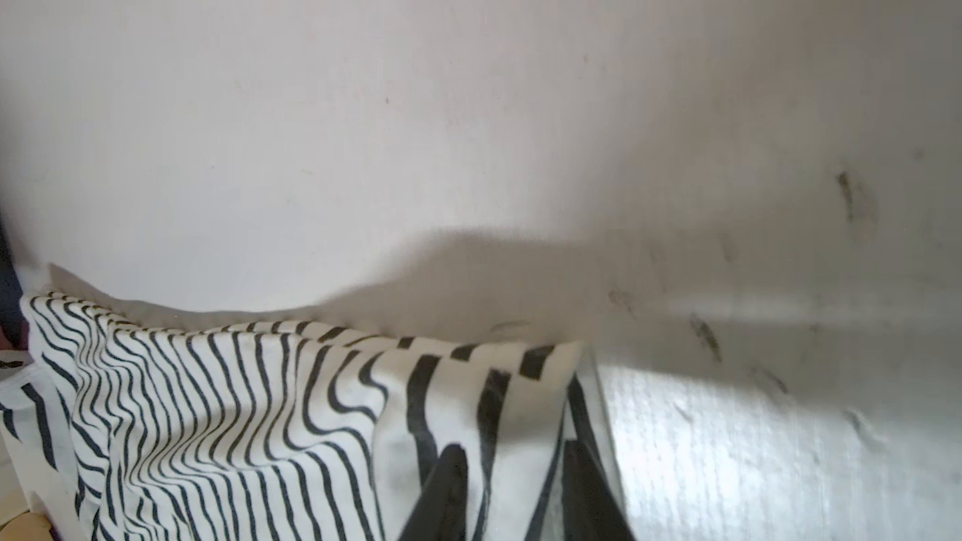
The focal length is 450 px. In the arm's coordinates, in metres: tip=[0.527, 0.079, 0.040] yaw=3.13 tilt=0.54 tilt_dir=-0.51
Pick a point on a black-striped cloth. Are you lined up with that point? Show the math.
Black-striped cloth: pixel (241, 449)
Where the gripper would land: (520, 452)
Offset right in the picture ≈ -0.149 m
Offset up in the picture ≈ -0.071 m
Picture right, in the arm's axes = (cos(yaw), sin(yaw)) = (cos(3.13), sin(3.13)) = (-1.000, 0.012)
Picture up, in the arm's axes = (-sin(yaw), cos(yaw)) = (-0.012, -1.000)
Move = offset right * picture right + offset up * picture up = -0.149 * (-1.000, 0.012) + (-0.071) * (-0.012, -1.000) = (0.150, 0.069) m
Goal = tip + move = (0.527, 0.079) + (0.150, 0.069) = (0.677, 0.148) m
Length of the move = sqrt(0.150^2 + 0.069^2) = 0.165 m
Lined up (within 0.02 m)? 0.165 >= 0.02, so no
